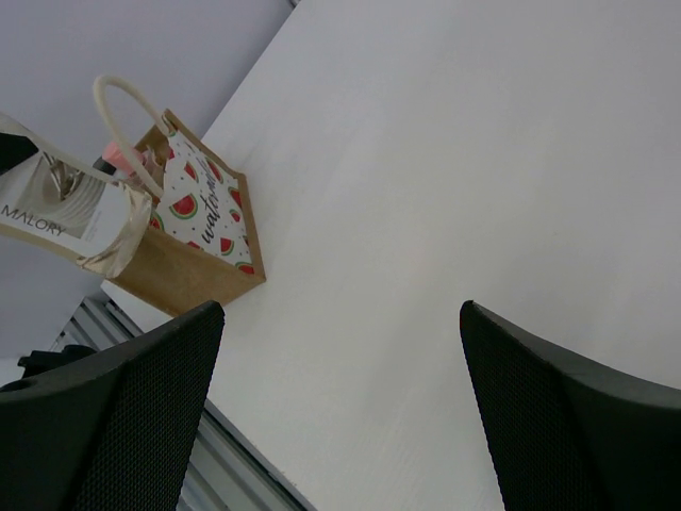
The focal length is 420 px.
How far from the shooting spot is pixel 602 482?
0.07 m

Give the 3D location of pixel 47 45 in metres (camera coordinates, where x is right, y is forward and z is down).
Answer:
(-0.442, 0.611, -0.317)

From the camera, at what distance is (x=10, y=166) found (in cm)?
30.4

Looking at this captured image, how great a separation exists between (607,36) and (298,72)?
1.539 feet

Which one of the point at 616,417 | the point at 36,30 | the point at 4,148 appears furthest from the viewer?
the point at 36,30

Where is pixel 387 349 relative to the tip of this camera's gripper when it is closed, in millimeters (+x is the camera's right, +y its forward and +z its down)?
(43, 257, 72)

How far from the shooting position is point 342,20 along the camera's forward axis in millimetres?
731

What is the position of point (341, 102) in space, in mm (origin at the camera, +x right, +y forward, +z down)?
(-7, 624, -234)

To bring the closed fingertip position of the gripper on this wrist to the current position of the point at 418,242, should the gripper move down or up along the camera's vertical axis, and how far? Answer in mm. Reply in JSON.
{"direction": "up", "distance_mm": 34}

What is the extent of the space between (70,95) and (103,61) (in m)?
0.08

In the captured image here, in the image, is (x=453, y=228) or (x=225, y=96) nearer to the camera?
(x=453, y=228)

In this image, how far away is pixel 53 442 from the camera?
0.213ft

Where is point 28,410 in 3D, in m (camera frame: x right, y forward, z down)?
(-0.046, 0.060, 0.022)

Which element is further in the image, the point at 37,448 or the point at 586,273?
the point at 586,273

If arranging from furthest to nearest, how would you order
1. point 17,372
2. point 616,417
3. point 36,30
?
1. point 36,30
2. point 17,372
3. point 616,417

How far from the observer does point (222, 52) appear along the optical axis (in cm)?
80.4

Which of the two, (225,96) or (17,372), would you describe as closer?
(17,372)

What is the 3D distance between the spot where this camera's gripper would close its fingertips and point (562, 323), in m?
0.26

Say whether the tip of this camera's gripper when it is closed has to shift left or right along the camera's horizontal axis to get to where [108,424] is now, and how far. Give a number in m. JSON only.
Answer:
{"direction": "left", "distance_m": 0.044}

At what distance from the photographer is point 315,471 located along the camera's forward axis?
0.39 metres

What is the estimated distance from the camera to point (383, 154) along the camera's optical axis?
0.53 meters

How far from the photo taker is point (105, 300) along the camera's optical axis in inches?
29.67

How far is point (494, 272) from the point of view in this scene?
38.7cm

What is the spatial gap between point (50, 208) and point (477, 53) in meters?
0.50

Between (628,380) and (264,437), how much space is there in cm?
41.4

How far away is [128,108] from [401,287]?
59.5cm

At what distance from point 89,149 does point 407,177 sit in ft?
1.79
